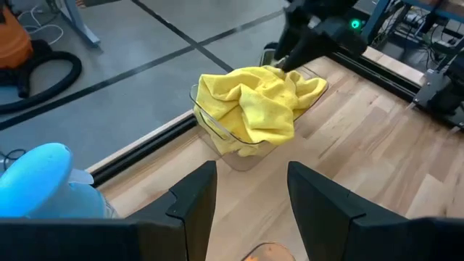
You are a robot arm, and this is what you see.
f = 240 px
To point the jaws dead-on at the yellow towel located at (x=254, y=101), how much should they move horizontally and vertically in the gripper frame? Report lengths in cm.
right 2.4 centimetres / down 3.4 centimetres
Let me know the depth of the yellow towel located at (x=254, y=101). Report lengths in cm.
roughly 40.8 centimetres
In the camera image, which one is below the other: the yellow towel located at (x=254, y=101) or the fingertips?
the fingertips
